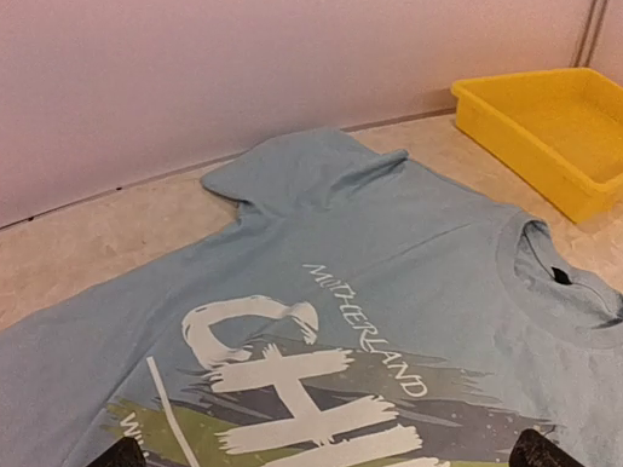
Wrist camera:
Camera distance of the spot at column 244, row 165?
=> 45.6 cm from the camera.
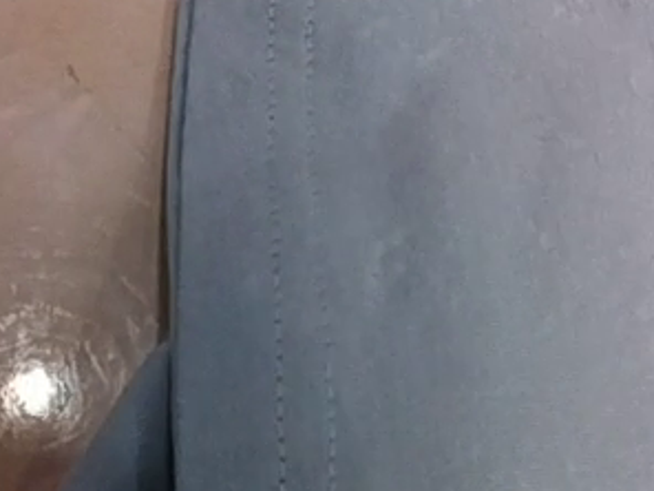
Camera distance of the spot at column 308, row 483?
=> 11.7 cm from the camera.
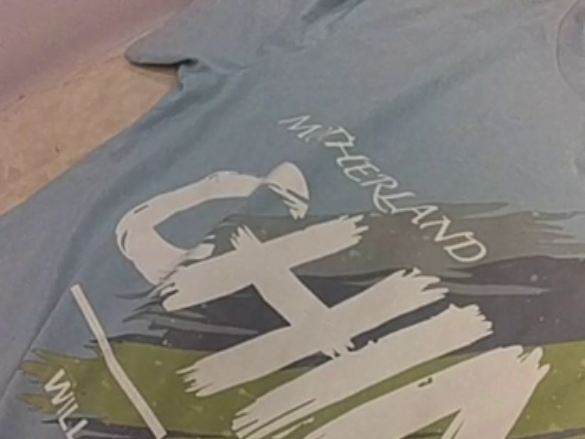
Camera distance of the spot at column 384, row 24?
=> 38.7 cm from the camera.
